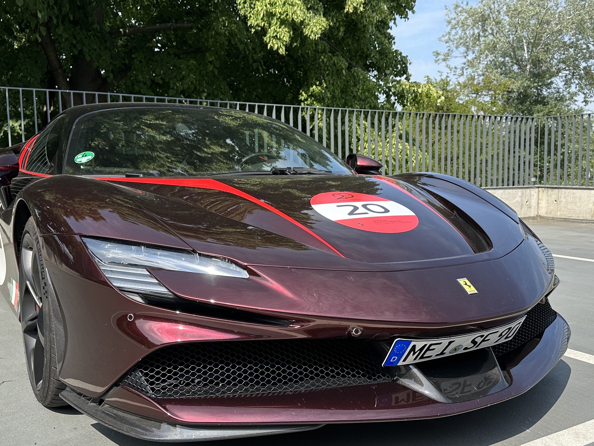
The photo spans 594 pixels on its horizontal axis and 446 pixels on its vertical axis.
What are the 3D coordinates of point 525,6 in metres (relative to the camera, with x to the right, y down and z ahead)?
(15.32, -14.50, 44.10)

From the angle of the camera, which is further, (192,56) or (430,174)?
(192,56)

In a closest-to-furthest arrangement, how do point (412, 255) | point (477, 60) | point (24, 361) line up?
point (412, 255)
point (24, 361)
point (477, 60)

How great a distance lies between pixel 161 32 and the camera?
1672 cm

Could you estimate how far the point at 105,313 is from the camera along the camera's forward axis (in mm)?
2043

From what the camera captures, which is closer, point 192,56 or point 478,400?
point 478,400

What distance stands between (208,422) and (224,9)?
14.4m

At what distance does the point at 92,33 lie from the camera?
44.9 feet

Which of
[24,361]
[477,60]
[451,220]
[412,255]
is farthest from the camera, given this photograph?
[477,60]

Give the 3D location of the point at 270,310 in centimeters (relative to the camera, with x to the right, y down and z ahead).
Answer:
(-8, 26, 196)

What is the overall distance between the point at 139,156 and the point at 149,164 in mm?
98

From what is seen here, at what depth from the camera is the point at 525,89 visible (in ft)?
146

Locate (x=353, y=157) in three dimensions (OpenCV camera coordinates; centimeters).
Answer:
(33, -38, 390)

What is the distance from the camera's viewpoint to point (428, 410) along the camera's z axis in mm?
2016

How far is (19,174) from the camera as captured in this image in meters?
3.77

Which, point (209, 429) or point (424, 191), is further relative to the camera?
point (424, 191)

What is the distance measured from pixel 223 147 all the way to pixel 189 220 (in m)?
1.16

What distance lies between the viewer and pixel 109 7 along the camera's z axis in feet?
47.8

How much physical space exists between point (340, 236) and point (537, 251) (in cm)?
91

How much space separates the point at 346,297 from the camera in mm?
2040

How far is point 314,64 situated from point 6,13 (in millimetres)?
6583

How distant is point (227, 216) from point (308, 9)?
11737 millimetres

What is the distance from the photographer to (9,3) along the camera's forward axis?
40.8 ft
